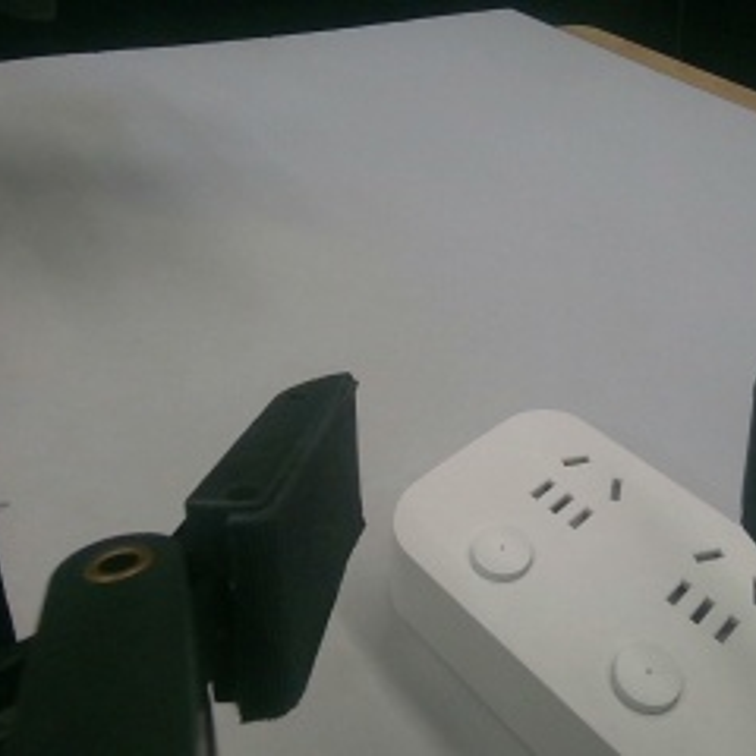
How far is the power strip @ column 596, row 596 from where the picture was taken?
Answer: About 0.157 m.
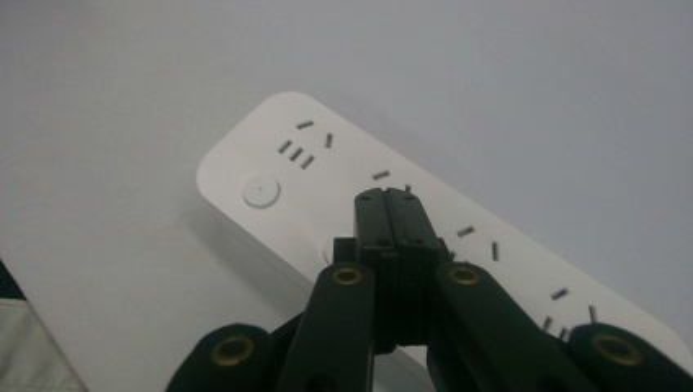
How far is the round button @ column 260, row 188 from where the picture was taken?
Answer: About 0.147 m.
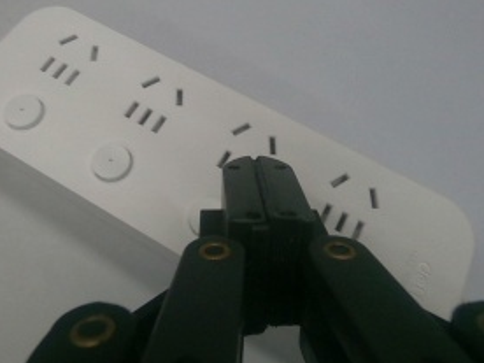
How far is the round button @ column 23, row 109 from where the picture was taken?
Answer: About 0.148 m.
